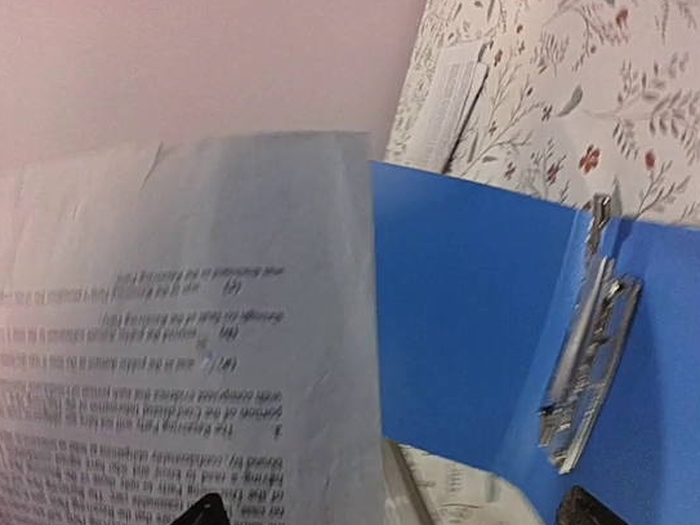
Q1. If you had to point to where the metal clip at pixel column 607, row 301 isn't, would you point left or right of centre?
A1. left

Q2. If the camera image were mistakenly flipped horizontally, would the metal clip appear to the right or left of the gripper?
A2. left

